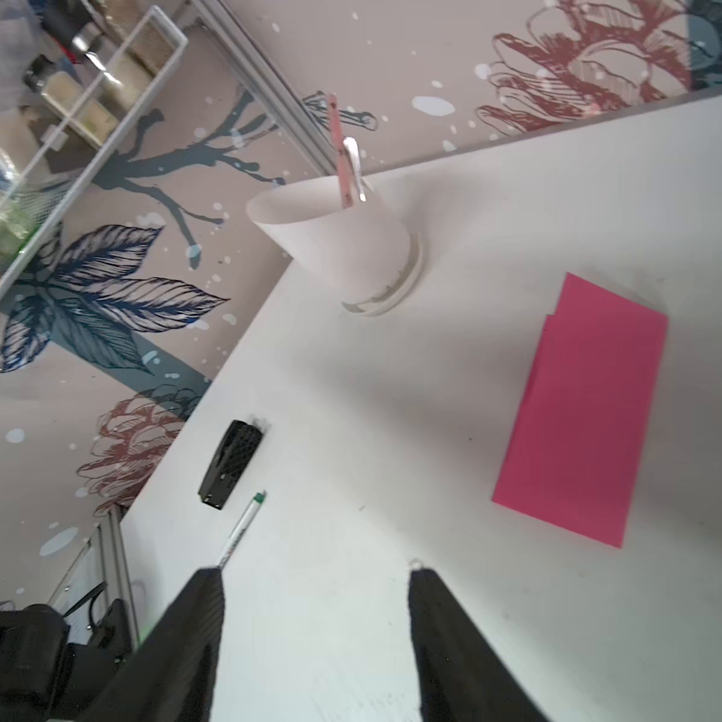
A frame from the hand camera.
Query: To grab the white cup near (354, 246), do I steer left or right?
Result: right
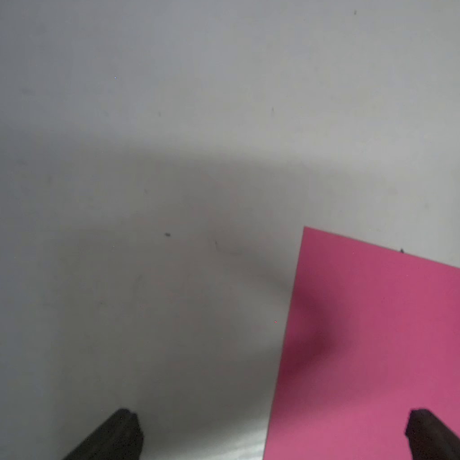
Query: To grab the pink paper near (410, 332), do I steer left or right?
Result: right
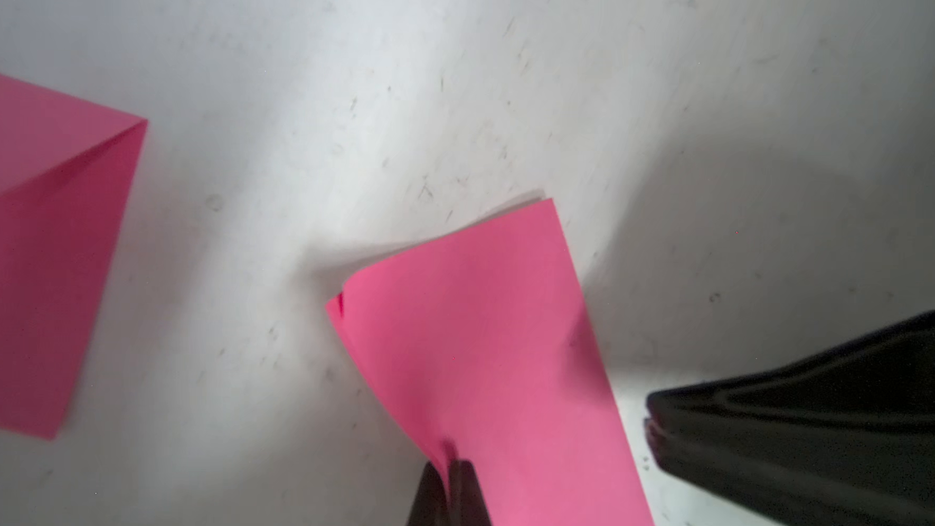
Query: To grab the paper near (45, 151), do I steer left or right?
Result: left
